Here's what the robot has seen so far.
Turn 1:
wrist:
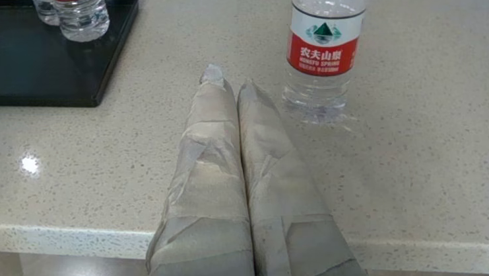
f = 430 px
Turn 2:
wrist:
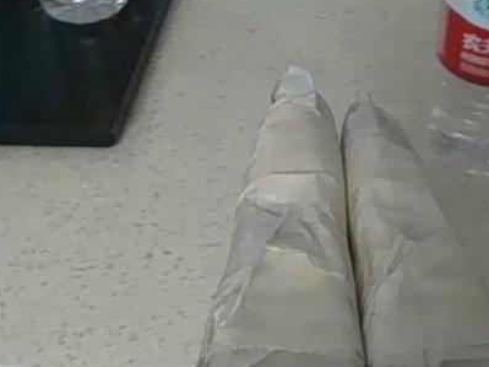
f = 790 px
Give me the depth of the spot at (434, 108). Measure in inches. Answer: Roughly 16.3 inches
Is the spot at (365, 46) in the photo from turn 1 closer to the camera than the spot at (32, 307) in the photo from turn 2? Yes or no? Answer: No
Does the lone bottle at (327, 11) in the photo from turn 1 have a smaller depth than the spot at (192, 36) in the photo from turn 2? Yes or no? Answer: Yes
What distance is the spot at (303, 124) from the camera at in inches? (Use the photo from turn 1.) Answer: Roughly 16.9 inches
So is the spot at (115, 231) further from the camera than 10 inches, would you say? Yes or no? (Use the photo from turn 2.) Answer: Yes
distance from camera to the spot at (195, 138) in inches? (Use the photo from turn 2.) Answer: Roughly 17.8 inches
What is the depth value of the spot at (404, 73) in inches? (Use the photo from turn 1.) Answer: Roughly 19.4 inches
